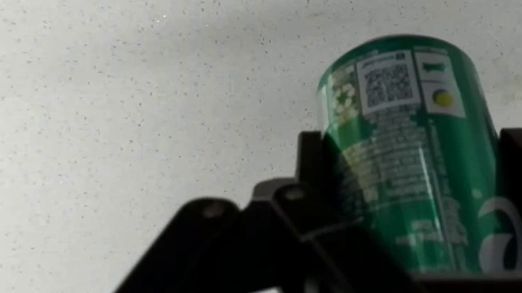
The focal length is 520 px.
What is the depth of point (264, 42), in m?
0.530
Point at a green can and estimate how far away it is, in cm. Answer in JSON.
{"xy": [412, 141], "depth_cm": 14.2}
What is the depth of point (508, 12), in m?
0.582
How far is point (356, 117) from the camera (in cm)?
15.3
